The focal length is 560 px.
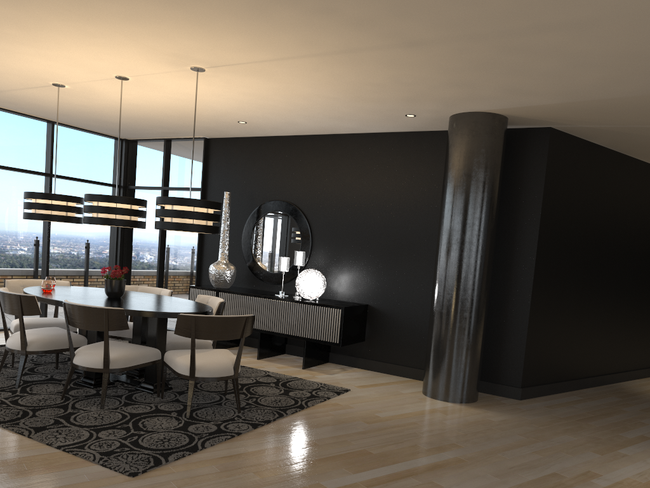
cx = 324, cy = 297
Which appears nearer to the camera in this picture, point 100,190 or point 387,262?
point 387,262

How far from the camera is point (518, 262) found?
18.6 ft

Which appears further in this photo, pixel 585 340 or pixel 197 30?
pixel 585 340

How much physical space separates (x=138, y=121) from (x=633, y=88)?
540 cm

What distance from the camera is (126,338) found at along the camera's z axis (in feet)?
18.1

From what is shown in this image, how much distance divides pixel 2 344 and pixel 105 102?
2.94m

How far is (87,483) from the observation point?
9.99ft

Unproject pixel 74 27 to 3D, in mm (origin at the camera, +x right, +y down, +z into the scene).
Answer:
(-1712, -1849, 3831)

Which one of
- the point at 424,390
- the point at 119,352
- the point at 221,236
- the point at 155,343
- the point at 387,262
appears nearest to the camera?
the point at 119,352

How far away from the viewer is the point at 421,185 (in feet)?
20.2

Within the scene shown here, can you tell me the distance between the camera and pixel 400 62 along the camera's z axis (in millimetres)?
4008

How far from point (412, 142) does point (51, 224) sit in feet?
16.1

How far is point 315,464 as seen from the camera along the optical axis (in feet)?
11.7

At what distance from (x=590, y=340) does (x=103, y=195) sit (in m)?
5.42

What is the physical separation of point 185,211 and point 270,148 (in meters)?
3.04

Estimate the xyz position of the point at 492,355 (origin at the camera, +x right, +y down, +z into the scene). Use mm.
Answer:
(1745, 602, 5845)

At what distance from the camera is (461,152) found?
17.2 ft

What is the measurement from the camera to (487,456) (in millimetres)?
3986

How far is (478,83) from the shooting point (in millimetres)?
4337

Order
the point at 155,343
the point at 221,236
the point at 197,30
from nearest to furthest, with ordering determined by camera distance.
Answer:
the point at 197,30
the point at 155,343
the point at 221,236

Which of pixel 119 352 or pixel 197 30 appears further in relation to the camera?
pixel 119 352

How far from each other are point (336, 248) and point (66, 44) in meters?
3.50

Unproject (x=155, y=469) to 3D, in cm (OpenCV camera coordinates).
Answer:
(-100, 101, 331)
